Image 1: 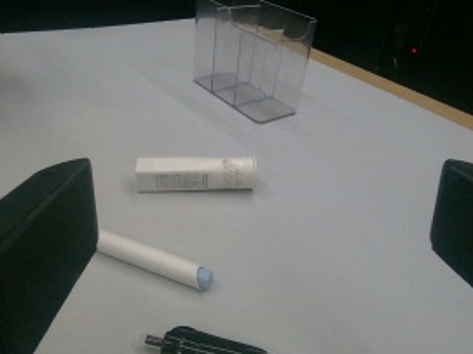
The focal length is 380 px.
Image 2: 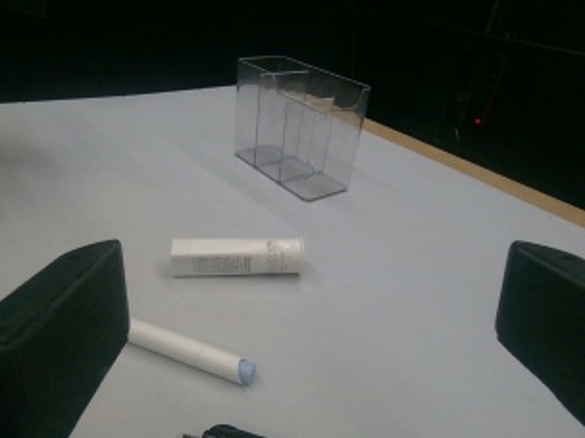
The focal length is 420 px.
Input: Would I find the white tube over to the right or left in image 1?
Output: Left
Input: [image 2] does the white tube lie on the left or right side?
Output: Left
